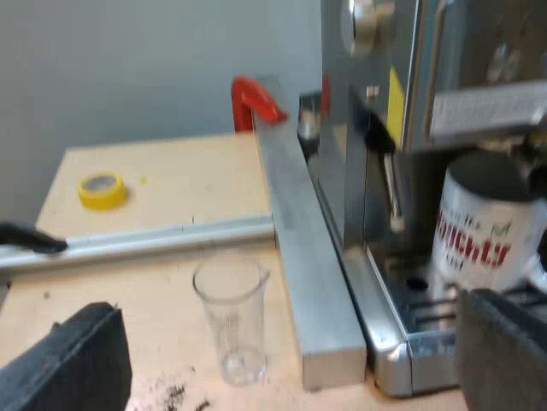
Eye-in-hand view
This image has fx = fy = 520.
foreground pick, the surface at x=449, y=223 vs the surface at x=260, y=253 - the surface at x=449, y=223
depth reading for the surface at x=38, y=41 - 82 centimeters
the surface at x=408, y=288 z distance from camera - 44 centimeters
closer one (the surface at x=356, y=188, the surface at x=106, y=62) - the surface at x=356, y=188
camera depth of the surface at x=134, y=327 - 50 centimeters
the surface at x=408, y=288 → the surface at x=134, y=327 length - 26 centimeters
